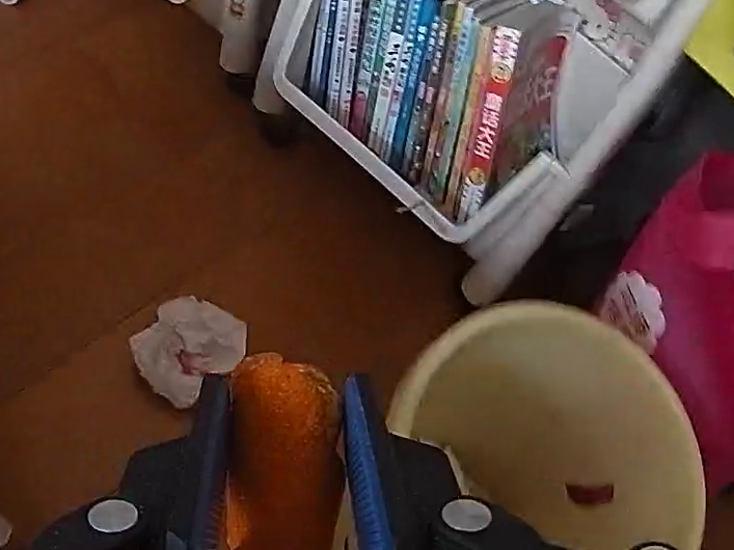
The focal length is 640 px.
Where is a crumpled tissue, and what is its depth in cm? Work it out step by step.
Pixel: (188, 346)
Edges: (149, 389), (221, 309)
Apparent span = √((221 - 149)² + (389 - 309)²) = 108 px
Actual span ≈ 10.0 cm
Depth = focal length × actual span / apparent span = 640 × 10.0 / 108 = 59.3 cm
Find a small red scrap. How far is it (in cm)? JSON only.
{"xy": [591, 492], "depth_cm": 40.2}
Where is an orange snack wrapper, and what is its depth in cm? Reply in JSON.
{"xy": [281, 480], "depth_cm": 10.9}
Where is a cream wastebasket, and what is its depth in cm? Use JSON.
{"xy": [553, 346], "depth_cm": 37.6}
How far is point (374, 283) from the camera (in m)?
0.639
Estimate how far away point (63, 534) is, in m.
0.072
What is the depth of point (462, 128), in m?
0.575
